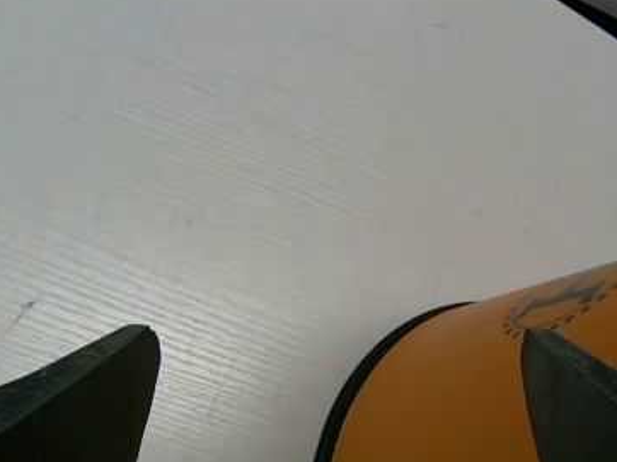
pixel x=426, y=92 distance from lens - 42.0 centimetres
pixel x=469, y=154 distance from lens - 42.0 centimetres
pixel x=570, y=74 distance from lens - 47.8 centimetres
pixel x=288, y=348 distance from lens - 33.8 centimetres
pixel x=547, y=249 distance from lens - 42.5 centimetres
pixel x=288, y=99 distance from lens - 37.9 centimetres
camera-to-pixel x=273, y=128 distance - 37.0 centimetres
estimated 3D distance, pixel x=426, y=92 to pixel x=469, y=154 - 4.7 centimetres
